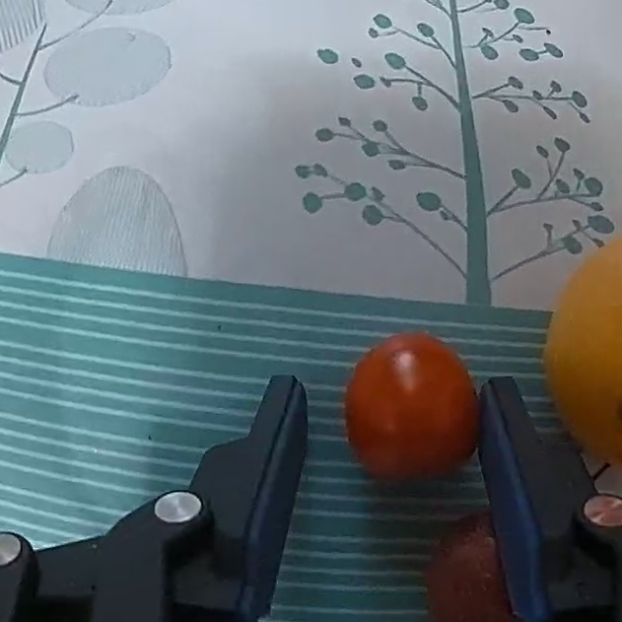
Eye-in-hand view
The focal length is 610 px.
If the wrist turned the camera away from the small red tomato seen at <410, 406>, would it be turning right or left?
left
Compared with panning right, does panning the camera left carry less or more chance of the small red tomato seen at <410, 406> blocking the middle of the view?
less
